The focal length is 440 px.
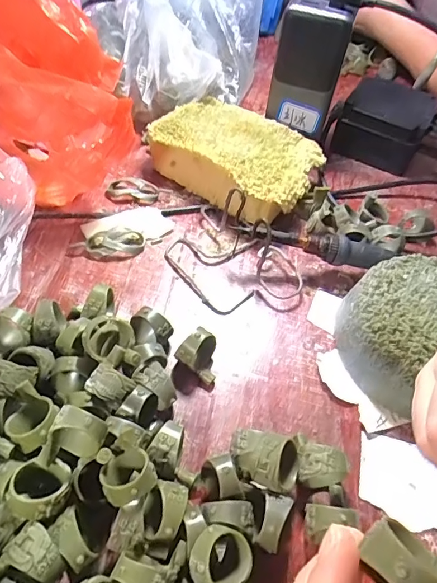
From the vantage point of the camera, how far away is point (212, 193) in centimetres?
37.1

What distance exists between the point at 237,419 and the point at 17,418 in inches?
4.85

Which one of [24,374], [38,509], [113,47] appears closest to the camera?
[38,509]

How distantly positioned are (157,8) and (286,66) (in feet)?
0.456

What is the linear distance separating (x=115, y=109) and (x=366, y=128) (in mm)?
239

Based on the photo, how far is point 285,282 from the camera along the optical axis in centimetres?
33.7

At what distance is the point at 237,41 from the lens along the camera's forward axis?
46.9 cm

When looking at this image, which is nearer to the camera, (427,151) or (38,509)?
(38,509)

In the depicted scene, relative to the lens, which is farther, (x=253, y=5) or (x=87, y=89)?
(x=253, y=5)

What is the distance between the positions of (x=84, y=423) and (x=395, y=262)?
0.727 feet

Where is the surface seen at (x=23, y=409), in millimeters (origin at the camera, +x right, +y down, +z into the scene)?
(-105, 63, 237)

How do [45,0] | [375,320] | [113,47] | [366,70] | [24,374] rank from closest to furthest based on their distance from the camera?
[24,374] → [375,320] → [45,0] → [113,47] → [366,70]

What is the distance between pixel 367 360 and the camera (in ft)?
0.901

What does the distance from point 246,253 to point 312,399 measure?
0.420 feet

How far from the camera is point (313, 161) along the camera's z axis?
38.1cm

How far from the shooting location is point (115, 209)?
36.9cm

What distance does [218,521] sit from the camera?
20.8cm

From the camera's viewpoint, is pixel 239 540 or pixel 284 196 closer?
pixel 239 540

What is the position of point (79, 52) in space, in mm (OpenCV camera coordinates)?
(-108, -185, 342)

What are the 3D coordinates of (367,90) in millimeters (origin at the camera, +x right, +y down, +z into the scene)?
(140, -189, 415)

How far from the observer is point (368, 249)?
323mm

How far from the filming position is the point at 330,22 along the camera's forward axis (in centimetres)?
33.1

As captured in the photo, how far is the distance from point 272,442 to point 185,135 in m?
0.258
